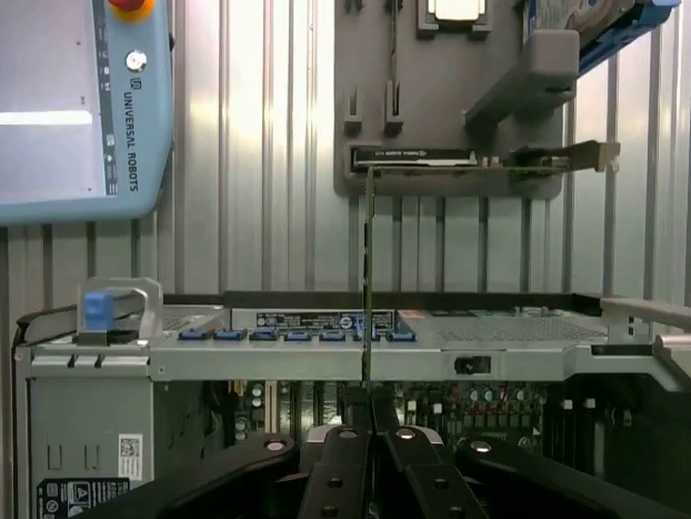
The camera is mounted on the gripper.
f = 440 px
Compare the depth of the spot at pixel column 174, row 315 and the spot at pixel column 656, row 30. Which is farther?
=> Of the spot at pixel column 174, row 315 and the spot at pixel column 656, row 30, the one farther from the camera is the spot at pixel column 656, row 30.
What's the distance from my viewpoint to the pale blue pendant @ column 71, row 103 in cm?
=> Measured from the camera, the pale blue pendant @ column 71, row 103 is 35.9 cm away.
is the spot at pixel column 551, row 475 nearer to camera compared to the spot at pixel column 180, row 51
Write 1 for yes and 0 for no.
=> 1
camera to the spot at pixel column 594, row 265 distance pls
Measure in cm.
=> The spot at pixel column 594, row 265 is at a depth of 40.5 cm.
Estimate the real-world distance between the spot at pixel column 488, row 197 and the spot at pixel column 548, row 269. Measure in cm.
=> Taking depth into account, the spot at pixel column 488, row 197 and the spot at pixel column 548, row 269 are 8.8 cm apart.
